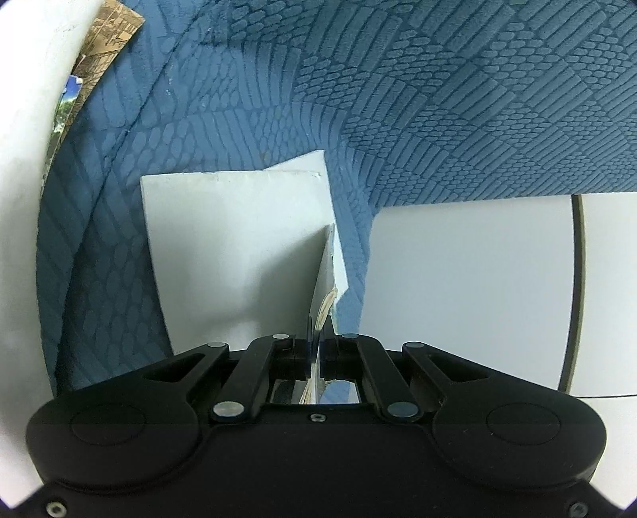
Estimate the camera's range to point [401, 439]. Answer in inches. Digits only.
2.0
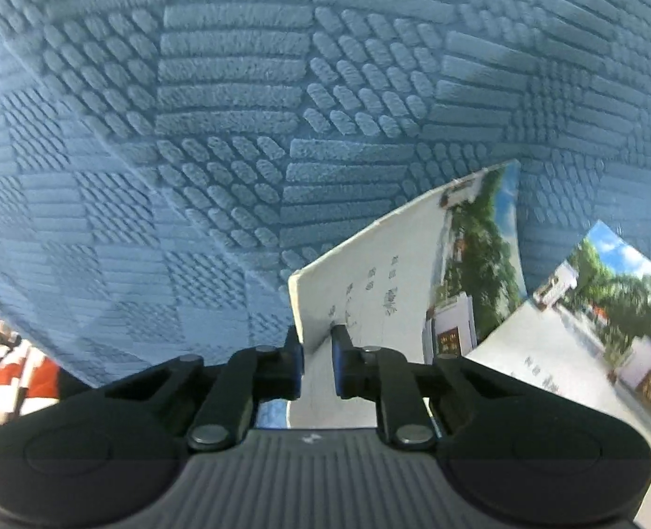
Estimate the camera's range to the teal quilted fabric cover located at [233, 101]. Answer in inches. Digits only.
6.1
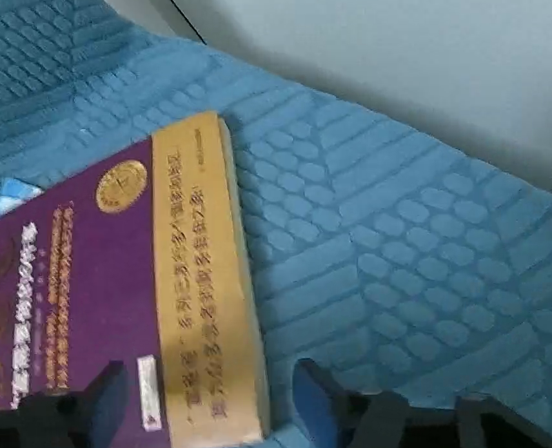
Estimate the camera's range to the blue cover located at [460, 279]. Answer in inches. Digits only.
6.2
